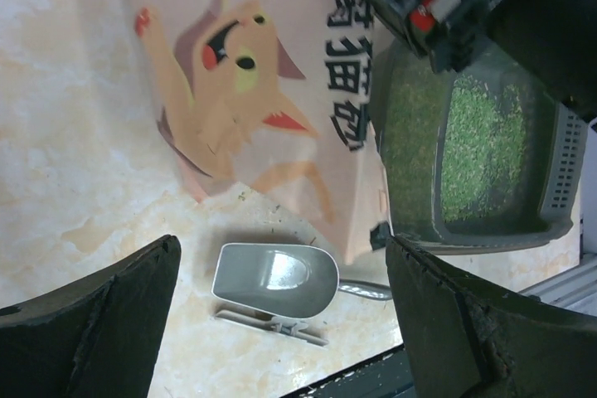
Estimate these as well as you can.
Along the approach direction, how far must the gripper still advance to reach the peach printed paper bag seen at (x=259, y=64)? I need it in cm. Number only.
10
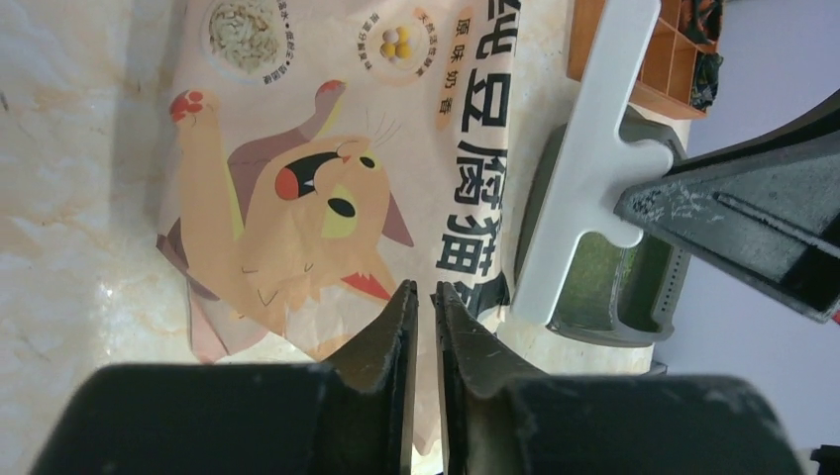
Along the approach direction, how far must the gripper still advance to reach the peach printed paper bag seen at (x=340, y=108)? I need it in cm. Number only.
9
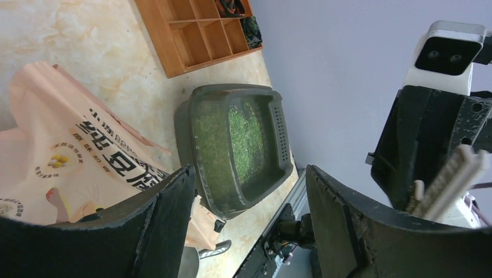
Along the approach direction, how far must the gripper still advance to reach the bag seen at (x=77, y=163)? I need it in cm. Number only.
4
